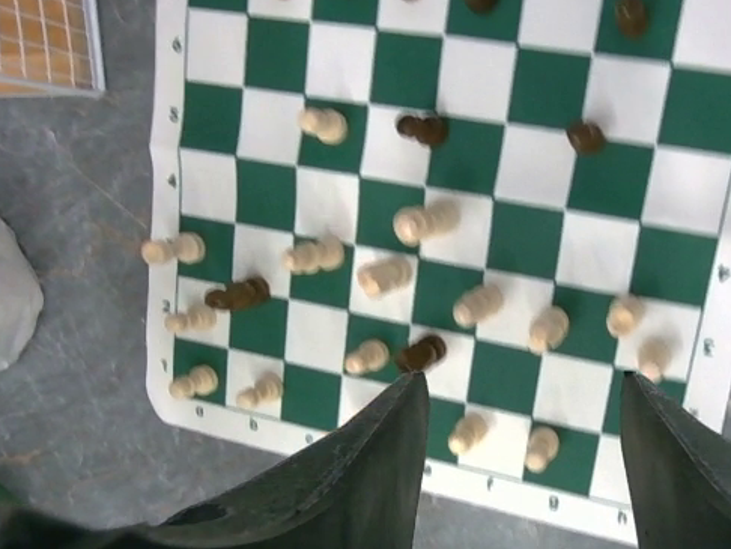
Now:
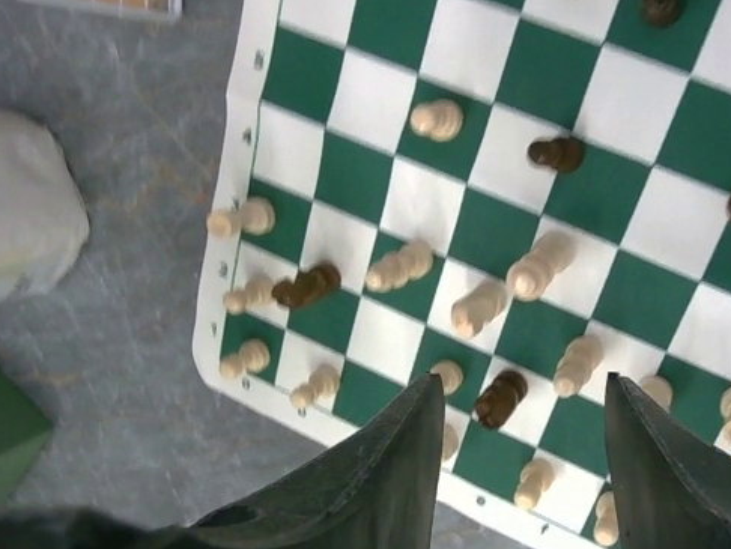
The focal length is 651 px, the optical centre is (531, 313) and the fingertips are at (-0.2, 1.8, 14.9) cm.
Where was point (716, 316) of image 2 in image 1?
[587, 238]
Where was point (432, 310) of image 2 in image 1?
[351, 297]
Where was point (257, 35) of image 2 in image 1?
[170, 94]
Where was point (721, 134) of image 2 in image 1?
[552, 85]
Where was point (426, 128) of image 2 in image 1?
[318, 136]
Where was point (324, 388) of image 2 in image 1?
[268, 393]
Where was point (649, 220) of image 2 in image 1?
[513, 169]
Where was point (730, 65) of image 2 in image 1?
[545, 29]
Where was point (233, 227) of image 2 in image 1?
[166, 254]
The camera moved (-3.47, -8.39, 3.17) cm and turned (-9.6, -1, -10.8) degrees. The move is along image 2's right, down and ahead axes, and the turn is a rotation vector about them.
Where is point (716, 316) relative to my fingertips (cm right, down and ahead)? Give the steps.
In image 1: (587, 238)
Lens distortion: small
Corrected for the turn = (587, 238) rotated by (9.6, 1, 10.8) degrees = (624, 138)
Parallax in y = 138 − 316 = -178 px
Pixels from centre = 138 − 313 = -175 px
Depth = (focal length × move down − pixels from centre × move ahead) ÷ parallax = (651 × (-8.39) − (-175) × 3.17) ÷ (-178) = (-5461.89 − (-554.75)) ÷ (-178) = -4907.14 ÷ (-178) = 27.6 cm
Right of the camera = (x − centre x) × depth ÷ focal length = (716 − 531) × 27.6 ÷ 651 = 7.8 cm
Down from the camera = (y − centre y) × depth ÷ focal length = (316 − 313) × 27.6 ÷ 651 = 0.1 cm
Offset = (right, down, depth) − fingertips = (7.8, 0.1, 27.6) − (-0.2, 1.8, 14.9) = (8.0, -1.7, 12.7) cm
Between the fingers? no
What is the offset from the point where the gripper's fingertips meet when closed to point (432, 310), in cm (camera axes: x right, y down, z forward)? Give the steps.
In image 1: (351, 297)
Lens distortion: small
Corrected for the turn = (351, 297) rotated by (9.6, 1, 10.8) degrees = (376, 154)
Parallax in y = 154 − 310 = -156 px
Pixels from centre = 154 − 313 = -159 px
Depth = (focal length × move down − pixels from centre × move ahead) ÷ parallax = (651 × (-8.39) − (-159) × 3.17) ÷ (-156) = (-5461.89 − (-504.03)) ÷ (-156) = -4957.86 ÷ (-156) = 31.8 cm
Right of the camera = (x − centre x) × depth ÷ focal length = (432 − 531) × 31.8 ÷ 651 = -4.8 cm
Down from the camera = (y − centre y) × depth ÷ focal length = (310 − 313) × 31.8 ÷ 651 = -0.1 cm
Offset = (right, down, depth) − fingertips = (-4.8, -0.1, 31.8) − (-0.2, 1.8, 14.9) = (-4.6, -1.9, 16.9) cm
Between the fingers? no
